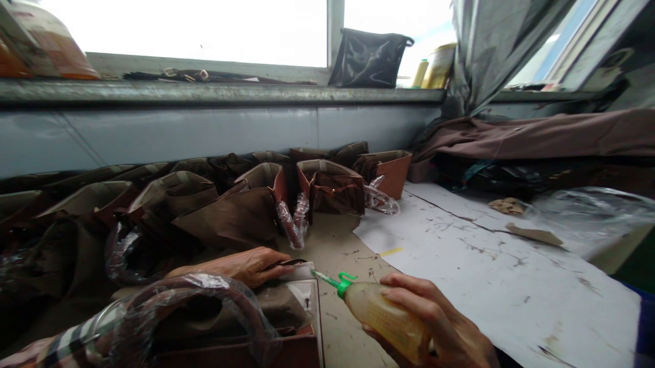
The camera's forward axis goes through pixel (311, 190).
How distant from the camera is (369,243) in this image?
0.432m

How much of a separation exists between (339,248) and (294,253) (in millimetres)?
119

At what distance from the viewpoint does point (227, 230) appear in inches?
12.98

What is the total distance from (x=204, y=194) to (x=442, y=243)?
609 mm

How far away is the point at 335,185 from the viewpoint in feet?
1.583

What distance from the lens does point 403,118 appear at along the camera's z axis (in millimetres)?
1007

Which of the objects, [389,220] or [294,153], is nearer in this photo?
[389,220]

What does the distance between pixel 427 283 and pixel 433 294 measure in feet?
0.035

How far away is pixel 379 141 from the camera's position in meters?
1.046

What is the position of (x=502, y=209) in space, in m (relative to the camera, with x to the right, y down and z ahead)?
(0.629, 0.084, 0.534)

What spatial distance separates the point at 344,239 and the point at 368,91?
0.706 m

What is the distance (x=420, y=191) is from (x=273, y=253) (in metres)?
0.722

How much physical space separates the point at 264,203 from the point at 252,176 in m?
0.136

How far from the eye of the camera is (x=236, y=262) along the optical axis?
0.688 feet

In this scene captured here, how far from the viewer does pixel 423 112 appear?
1.018 metres

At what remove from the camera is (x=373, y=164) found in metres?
0.540

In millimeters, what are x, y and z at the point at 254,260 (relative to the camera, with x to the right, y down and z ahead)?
(-78, 126, 218)

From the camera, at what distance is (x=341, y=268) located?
1.186 ft

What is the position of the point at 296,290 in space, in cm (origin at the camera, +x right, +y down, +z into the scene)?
(-2.2, 19.0, 22.9)
